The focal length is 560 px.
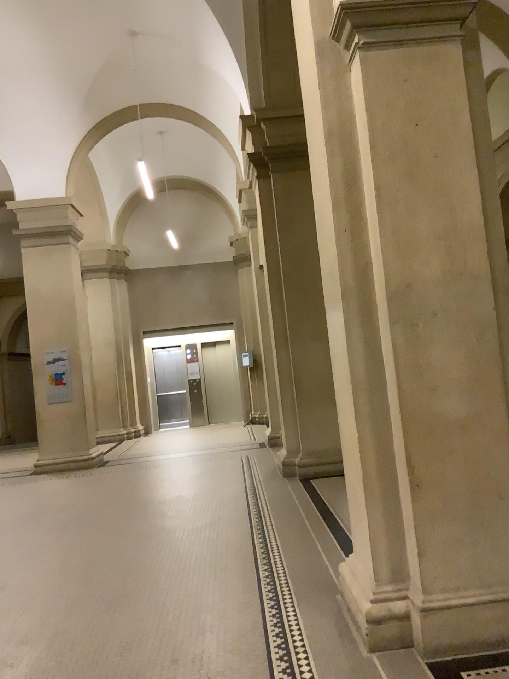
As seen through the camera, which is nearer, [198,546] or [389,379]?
[389,379]

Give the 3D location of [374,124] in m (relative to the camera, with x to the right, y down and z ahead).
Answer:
(0.61, -1.05, 2.87)

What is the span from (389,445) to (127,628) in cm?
189

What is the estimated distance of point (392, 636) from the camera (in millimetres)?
2793

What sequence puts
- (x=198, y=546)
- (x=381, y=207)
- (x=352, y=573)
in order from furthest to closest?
1. (x=198, y=546)
2. (x=352, y=573)
3. (x=381, y=207)

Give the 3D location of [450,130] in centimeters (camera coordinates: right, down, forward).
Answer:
(101, -103, 288)

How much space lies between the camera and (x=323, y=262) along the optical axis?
3.12m

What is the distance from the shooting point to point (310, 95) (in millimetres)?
3289

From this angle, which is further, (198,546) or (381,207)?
(198,546)

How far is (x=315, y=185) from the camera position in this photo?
3.17 meters

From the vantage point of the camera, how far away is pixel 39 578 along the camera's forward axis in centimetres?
425

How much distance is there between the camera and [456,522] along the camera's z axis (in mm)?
2760

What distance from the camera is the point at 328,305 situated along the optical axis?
3.13 m

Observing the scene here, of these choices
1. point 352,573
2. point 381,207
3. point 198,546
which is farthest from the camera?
point 198,546

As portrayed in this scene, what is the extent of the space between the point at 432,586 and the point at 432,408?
860 millimetres

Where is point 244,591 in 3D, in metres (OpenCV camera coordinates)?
(-0.06, 1.69, 3.68)

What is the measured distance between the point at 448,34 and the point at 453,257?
1.15 metres

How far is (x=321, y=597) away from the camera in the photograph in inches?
137

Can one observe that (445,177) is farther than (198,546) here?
No

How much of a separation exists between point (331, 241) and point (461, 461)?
4.29ft

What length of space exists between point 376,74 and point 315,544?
3.39m

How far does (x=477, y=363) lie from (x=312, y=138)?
5.06 ft

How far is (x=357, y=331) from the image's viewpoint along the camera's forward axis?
3.02 meters
